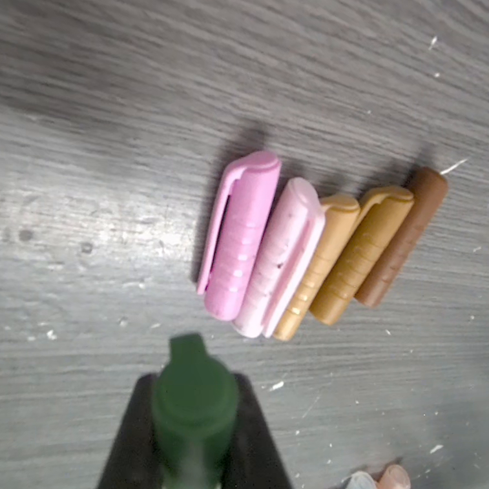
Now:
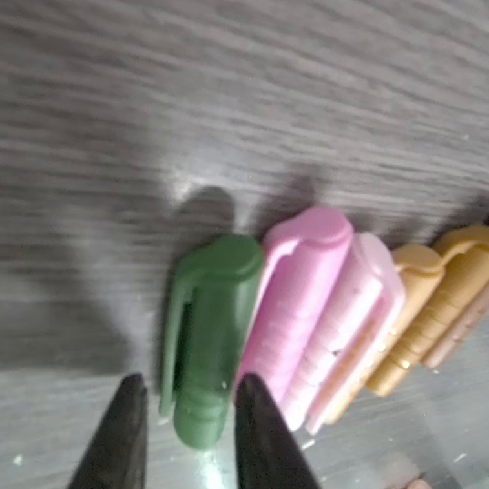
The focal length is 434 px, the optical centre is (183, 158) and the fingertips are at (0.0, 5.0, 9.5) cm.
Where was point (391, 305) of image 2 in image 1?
[313, 226]
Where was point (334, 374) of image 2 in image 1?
[278, 286]
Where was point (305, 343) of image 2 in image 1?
[255, 254]
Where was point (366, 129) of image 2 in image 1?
[290, 98]
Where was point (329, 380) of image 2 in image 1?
[275, 291]
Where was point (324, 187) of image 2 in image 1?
[265, 139]
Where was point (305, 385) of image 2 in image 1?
[258, 295]
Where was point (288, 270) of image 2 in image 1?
[238, 191]
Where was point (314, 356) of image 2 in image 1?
[264, 268]
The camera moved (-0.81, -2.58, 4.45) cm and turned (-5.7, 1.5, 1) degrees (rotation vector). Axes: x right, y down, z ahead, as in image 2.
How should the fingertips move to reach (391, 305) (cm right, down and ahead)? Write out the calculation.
In image 1: (313, 226)
Lens distortion: small
Corrected for the turn = (313, 226) rotated by (5.7, -1.5, -1) degrees = (300, 180)
Shift in y = 180 − 305 = -125 px
Pixels from centre = 180 − 158 = 22 px
Depth = (focal length × move down − pixels from centre × move ahead) ÷ shift = (434 × (-2.58) − 22 × 4.45) ÷ (-125) = (-1119.72 − 97.9) ÷ (-125) = -1217.62 ÷ (-125) = 9.7 cm
Right of the camera ≈ 4.7 cm
Down from the camera ≈ 3.1 cm
From the fingertips = (right, down, depth) − fingertips = (4.7, 3.1, 9.7) − (0.0, 5.0, 9.5) = (4.7, -1.9, 0.2) cm
If I closed now, would that point be between the fingertips? maybe
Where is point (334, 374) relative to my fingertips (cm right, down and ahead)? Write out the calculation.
In image 1: (278, 286)
Lens distortion: small
Corrected for the turn = (278, 286) rotated by (5.7, -1.5, -1) degrees = (266, 238)
Shift in y = 238 − 374 = -136 px
Pixels from centre = 238 − 158 = 80 px
Depth = (focal length × move down − pixels from centre × move ahead) ÷ shift = (434 × (-2.58) − 80 × 4.45) ÷ (-136) = (-1119.72 − 356) ÷ (-136) = -1475.72 ÷ (-136) = 10.9 cm
Right of the camera ≈ 3.8 cm
Down from the camera ≈ 5.1 cm
From the fingertips = (right, down, depth) − fingertips = (3.8, 5.1, 10.9) − (0.0, 5.0, 9.5) = (3.8, 0.1, 1.4) cm
If I closed now, would that point be between the fingertips? maybe
